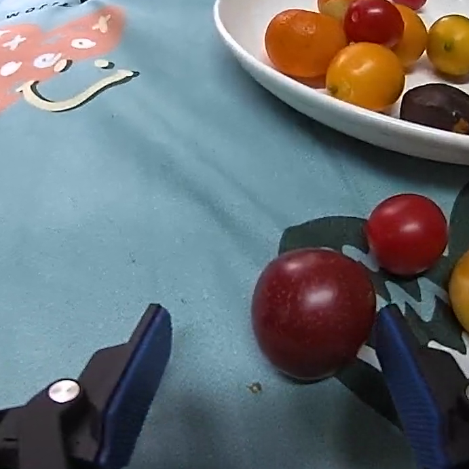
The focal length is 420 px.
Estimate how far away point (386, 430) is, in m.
0.115
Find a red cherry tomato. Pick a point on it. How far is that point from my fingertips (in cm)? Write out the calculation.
Where the fingertips would meet: at (270, 311), depth: about 13.1 cm
Red cherry tomato: at (405, 227), depth: about 14.0 cm
Forward = object depth - fingertip depth = 14.0 - 13.1 = 0.9 cm
Right of the fingertips: about 4.7 cm
Down from the fingertips: about -2.6 cm
Total distance = sqrt(forward^2 + right^2 + down^2) = sqrt(0.9^2 + 4.7^2 + (-2.6)^2) = 5.4 cm
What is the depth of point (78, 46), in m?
0.259
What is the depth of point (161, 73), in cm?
23.5
